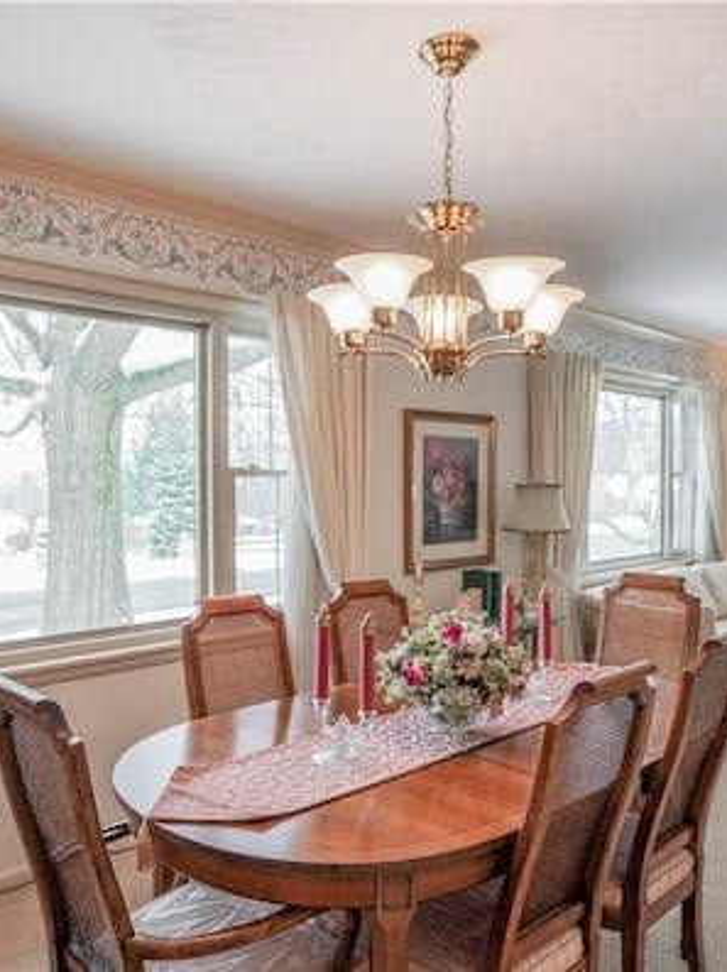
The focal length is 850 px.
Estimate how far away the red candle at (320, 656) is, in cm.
230.7
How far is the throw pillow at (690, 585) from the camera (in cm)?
573.0
